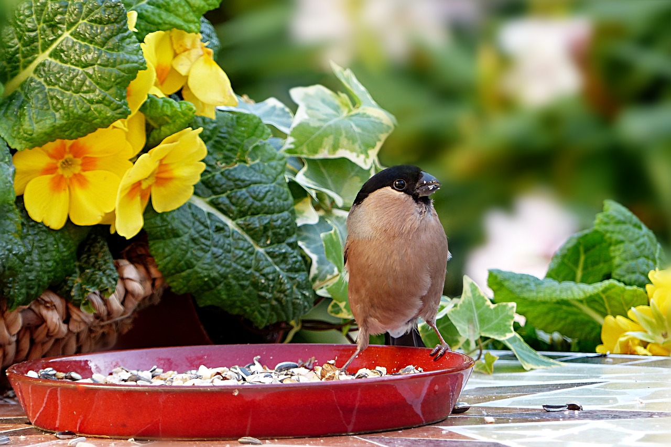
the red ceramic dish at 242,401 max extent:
199 mm
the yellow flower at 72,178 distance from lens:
645 mm
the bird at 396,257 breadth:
58 mm
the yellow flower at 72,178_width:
61 mm
